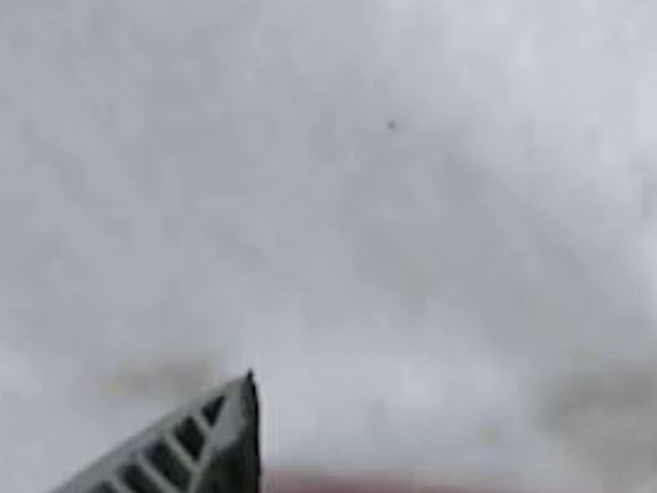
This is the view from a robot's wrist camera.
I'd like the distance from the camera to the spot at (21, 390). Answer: 4.8 inches
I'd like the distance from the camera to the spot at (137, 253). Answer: 4.7 inches
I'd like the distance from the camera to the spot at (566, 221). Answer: 4.6 inches
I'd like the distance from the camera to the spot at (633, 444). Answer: 4.9 inches
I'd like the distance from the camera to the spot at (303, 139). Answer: 4.5 inches
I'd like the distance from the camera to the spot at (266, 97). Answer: 4.5 inches
